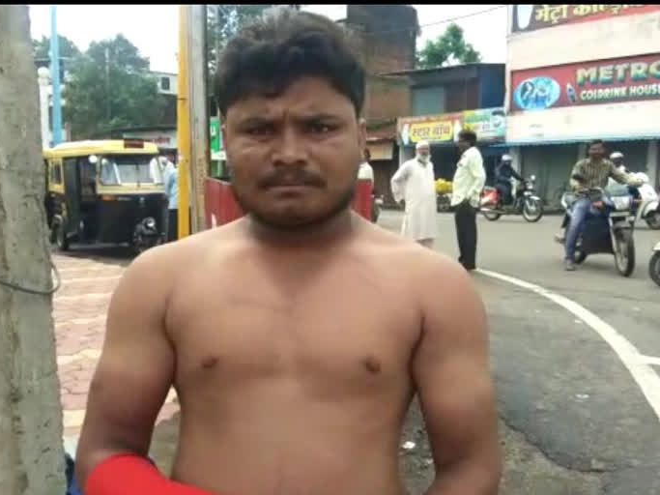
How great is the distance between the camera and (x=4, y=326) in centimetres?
183

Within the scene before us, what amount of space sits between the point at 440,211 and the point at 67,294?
566 inches

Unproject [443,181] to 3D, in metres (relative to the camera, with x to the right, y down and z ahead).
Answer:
(3.20, -1.88, 21.87)

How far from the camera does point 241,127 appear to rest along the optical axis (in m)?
1.35

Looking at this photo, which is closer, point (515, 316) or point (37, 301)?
point (37, 301)

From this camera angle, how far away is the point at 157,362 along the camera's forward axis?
1.35 metres

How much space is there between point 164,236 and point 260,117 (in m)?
10.1

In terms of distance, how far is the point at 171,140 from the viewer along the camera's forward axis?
113 feet

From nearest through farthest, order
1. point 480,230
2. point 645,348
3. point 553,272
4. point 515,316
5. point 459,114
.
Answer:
point 645,348, point 515,316, point 553,272, point 480,230, point 459,114

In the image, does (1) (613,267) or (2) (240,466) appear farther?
(1) (613,267)

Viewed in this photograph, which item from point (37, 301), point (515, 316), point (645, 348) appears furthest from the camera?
point (515, 316)

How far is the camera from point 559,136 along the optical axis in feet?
68.5

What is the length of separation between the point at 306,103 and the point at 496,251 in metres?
9.34

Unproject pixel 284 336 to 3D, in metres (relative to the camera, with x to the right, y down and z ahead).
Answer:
(-0.08, 0.15, 1.32)

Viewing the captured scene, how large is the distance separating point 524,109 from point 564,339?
17872mm

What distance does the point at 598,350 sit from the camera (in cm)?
485

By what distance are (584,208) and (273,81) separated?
732cm

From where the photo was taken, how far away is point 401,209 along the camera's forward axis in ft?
75.8

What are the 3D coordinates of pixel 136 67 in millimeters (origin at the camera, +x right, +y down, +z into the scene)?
(-11485, -10709, 45602)

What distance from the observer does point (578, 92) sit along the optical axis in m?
20.8

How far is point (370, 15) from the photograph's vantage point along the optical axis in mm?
32807

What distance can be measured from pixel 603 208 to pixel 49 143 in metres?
16.4

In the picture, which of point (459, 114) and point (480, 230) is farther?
point (459, 114)
